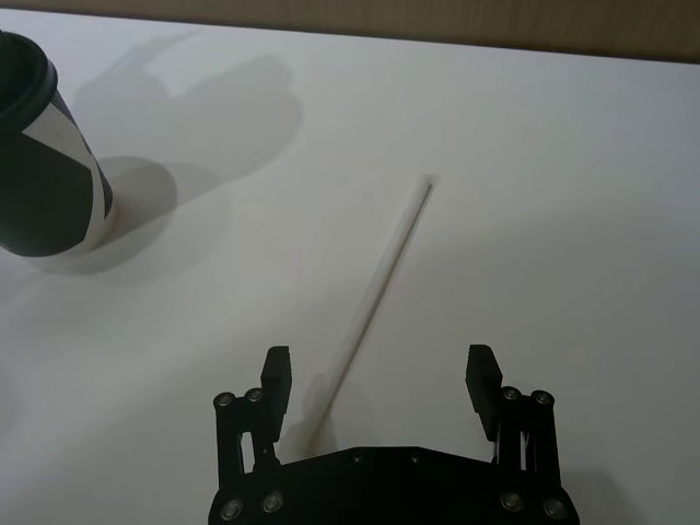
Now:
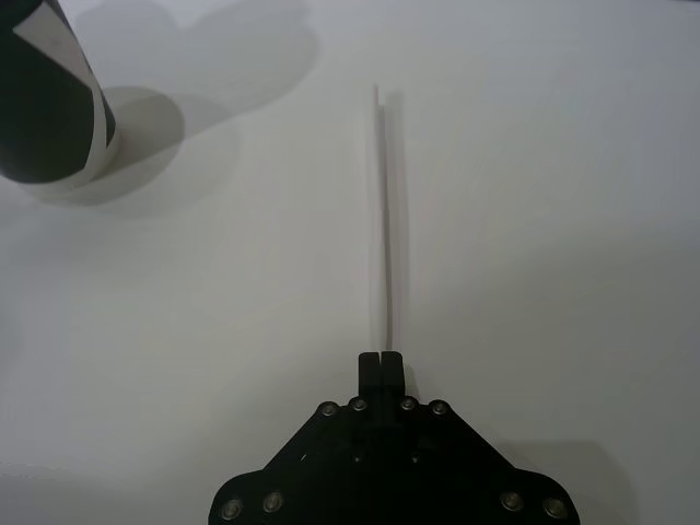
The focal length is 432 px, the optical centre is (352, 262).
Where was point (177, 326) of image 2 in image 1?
[174, 391]
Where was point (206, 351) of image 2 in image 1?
[201, 415]
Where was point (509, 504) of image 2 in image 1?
on the gripper
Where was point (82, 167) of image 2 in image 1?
[82, 240]
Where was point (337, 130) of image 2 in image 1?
[321, 193]
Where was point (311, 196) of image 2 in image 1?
[297, 258]
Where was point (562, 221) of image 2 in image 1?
[533, 274]
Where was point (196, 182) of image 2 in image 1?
[189, 248]
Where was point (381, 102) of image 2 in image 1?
[361, 164]
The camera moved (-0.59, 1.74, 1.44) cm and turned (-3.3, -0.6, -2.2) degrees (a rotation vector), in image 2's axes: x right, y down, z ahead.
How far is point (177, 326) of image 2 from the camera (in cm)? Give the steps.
Same point in image 1: (174, 391)
Lens distortion: small
Without the rotation = (174, 391) rotated by (3.3, 0.6, 2.2) degrees = (178, 357)
Parallax in y = 357 − 326 = 31 px
Pixels from centre = 357 − 262 = 95 px
Depth = (focal length × move down − pixels from centre × move ahead) / parallax = (432 × 1.74 − 95 × 1.44) / 31 = (751.68 − 136.8) / 31 = 614.88 / 31 = 19.8 cm
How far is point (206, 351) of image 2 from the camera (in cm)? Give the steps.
Same point in image 1: (201, 415)
Lens distortion: small
Without the rotation = (201, 415) rotated by (3.3, 0.6, 2.2) degrees = (204, 381)
Parallax in y = 381 − 351 = 30 px
Pixels from centre = 381 − 262 = 119 px
Depth = (focal length × move down − pixels from centre × move ahead) / parallax = (432 × 1.74 − 119 × 1.44) / 30 = (751.68 − 171.36) / 30 = 580.32 / 30 = 19.3 cm
